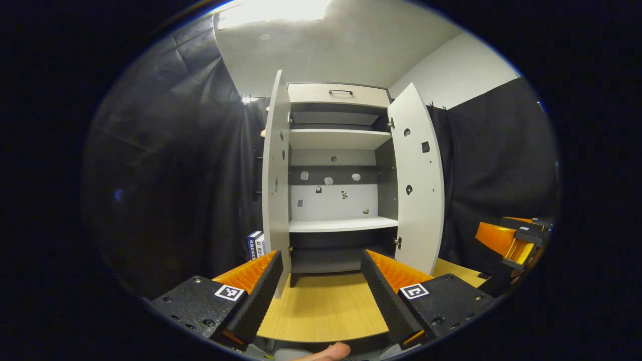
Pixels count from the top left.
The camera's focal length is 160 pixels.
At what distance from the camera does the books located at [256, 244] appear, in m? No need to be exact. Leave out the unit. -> 0.60
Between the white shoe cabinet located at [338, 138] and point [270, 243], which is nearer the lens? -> point [270, 243]
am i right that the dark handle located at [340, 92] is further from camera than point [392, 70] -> Nope
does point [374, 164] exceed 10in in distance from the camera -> Yep
